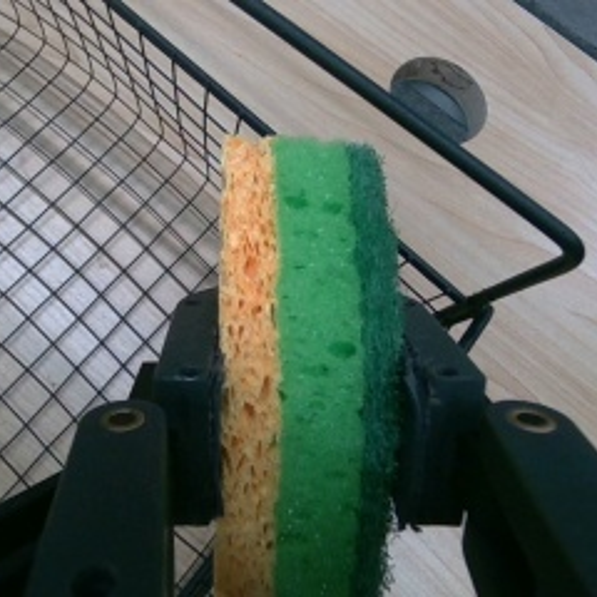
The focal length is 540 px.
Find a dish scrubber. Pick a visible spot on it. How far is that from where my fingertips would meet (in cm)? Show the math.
Where the fingertips would meet: pixel (293, 329), depth ~ 11.2 cm
Dish scrubber: pixel (307, 284), depth ~ 8.0 cm
Ahead = object depth - fingertip depth = 8.0 - 11.2 = -3.2 cm
Right of the fingertips ~ 0.0 cm
Down from the fingertips ~ -0.8 cm
Distance = sqrt(ahead**2 + right**2 + down**2) = sqrt((-3.2)**2 + 0.0**2 + (-0.8)**2) = 3.3 cm
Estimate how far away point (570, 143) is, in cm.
26.2
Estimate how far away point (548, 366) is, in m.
0.23
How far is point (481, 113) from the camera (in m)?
0.26
